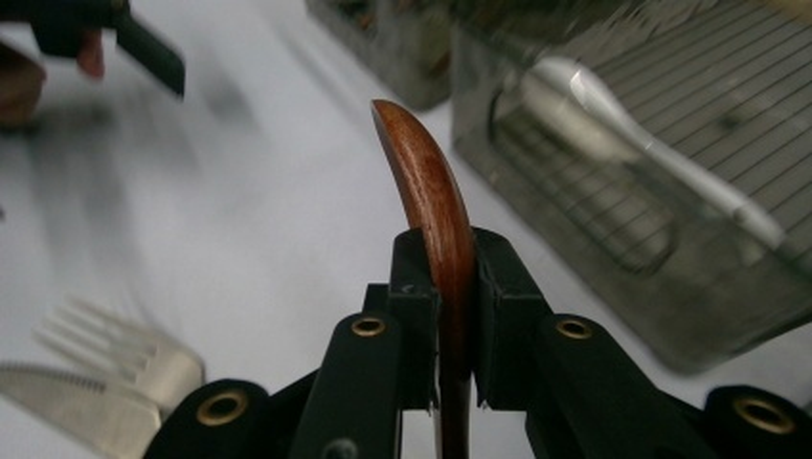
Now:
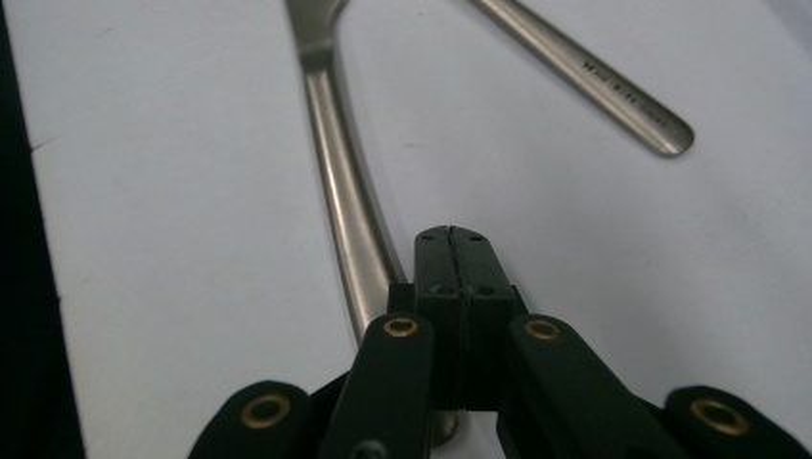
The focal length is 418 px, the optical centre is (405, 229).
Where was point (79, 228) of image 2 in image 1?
out of view
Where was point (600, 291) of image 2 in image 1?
out of view
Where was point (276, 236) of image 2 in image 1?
out of view
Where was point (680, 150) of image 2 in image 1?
out of view
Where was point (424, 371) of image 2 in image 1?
on the gripper
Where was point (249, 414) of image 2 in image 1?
on the gripper
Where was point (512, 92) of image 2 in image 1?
out of view
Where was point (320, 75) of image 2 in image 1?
out of view
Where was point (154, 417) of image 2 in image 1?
out of view
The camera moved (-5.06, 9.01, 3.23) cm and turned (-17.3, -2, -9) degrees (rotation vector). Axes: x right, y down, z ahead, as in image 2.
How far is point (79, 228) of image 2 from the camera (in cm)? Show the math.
Same point in image 1: out of view, so can't triangulate
Depth ≈ 11.9 cm
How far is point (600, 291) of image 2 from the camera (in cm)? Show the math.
Same point in image 1: out of view, so can't triangulate
Depth ≈ 10.7 cm
